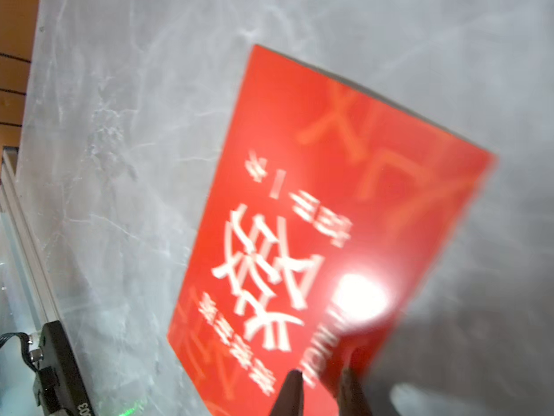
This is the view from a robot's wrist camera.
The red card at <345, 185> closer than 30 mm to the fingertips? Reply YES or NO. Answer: NO
